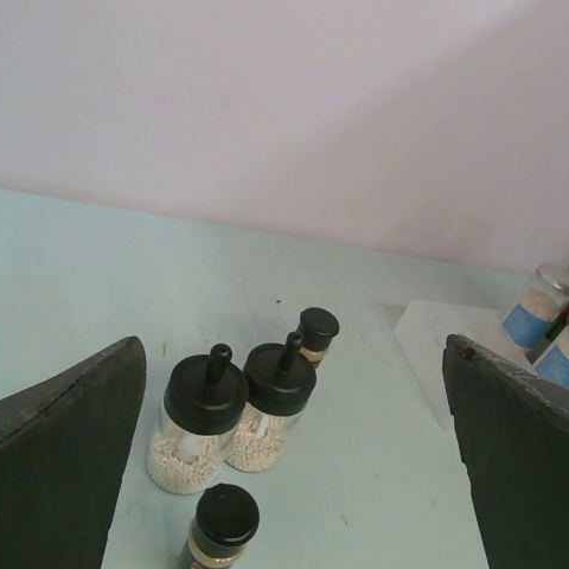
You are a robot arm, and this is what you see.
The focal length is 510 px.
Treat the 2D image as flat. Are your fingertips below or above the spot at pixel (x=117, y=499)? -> above
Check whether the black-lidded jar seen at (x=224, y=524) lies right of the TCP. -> no
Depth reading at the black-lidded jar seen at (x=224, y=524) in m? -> about 0.312 meters
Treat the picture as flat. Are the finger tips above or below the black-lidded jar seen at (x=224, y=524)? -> above
